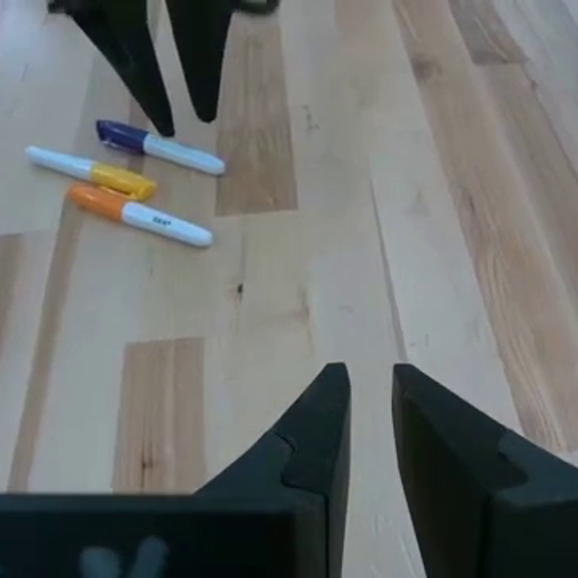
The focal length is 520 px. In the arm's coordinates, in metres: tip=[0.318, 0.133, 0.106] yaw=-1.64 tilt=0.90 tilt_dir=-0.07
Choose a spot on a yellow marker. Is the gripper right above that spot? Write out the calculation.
Yellow marker: at (113, 177)
Where the gripper would land: (344, 490)
Error right in the picture ≈ -0.127 m
Error up in the picture ≈ 0.165 m
Picture right, in the arm's axes = (cos(yaw), sin(yaw)) = (cos(-1.64), sin(-1.64)) = (-0.069, -0.998)
Picture up, in the arm's axes = (-sin(yaw), cos(yaw)) = (0.998, -0.069)
Move = error right × picture right + error up × picture up = -0.127 × (-0.069, -0.998) + 0.165 × (0.998, -0.069) = (0.173, 0.115) m
New position = tip + move = (0.318, 0.133) + (0.173, 0.115) = (0.491, 0.248) m
Distance to move = √(0.173² + 0.115²) = 0.208 m
Lined up (within 0.02 m)? 0.208 ≥ 0.02, so no
